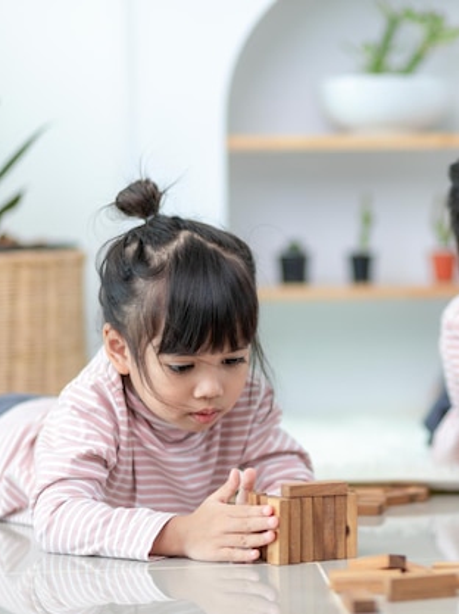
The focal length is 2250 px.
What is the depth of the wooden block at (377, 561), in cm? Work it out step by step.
Edge pixels: (347, 562), (406, 561)
Actual span ≈ 6.5 cm
Span in the image = √((406 - 347)² + (562 - 561)²) = 59 px
Distance = focal length × actual span / span in the image = 2250 × 6.5 / 59 = 247.9 cm
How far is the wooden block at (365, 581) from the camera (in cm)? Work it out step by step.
Edge pixels: (327, 573), (404, 574)
Actual span ≈ 8.2 cm
Span in the image = √((404 - 327)² + (574 - 573)²) = 77 px
Distance = focal length × actual span / span in the image = 2250 × 8.2 / 77 = 239.6 cm
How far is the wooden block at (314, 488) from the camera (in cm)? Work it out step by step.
Edge pixels: (280, 490), (348, 487)
Actual span ≈ 7.7 cm
Span in the image = √((348 - 280)² + (490 - 487)²) = 68 px
Distance = focal length × actual span / span in the image = 2250 × 7.7 / 68 = 254.8 cm
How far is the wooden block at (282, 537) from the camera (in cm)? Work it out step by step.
Edge pixels: (278, 496), (277, 565)
Actual span ≈ 7.8 cm
Span in the image = √((278 - 277)² + (565 - 496)²) = 69 px
Distance = focal length × actual span / span in the image = 2250 × 7.8 / 69 = 254.3 cm
